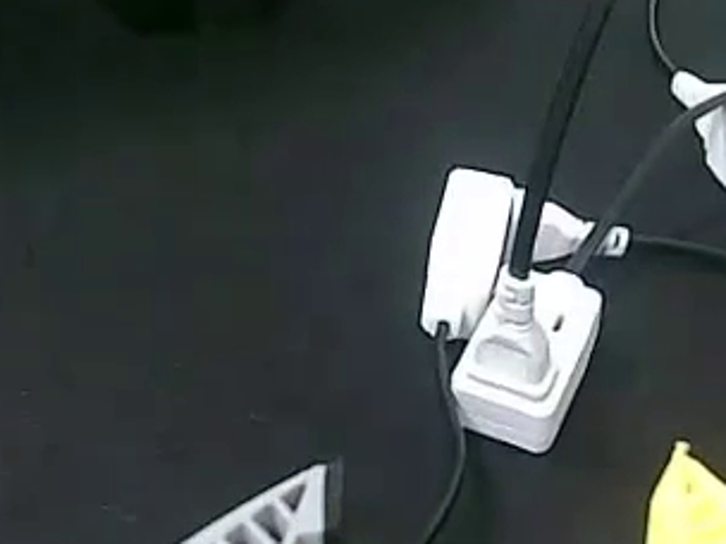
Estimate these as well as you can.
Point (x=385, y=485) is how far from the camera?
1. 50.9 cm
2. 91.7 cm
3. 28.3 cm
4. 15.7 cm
3.
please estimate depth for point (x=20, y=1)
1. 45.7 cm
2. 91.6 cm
1.
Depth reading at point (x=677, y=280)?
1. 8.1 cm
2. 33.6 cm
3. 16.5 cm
2.
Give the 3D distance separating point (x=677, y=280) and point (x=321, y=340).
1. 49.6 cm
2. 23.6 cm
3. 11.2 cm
3.
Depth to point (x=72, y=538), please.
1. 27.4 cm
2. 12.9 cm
1.
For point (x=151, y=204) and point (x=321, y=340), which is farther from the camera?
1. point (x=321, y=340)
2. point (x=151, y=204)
2.
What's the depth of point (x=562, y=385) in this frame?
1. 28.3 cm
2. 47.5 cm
1.
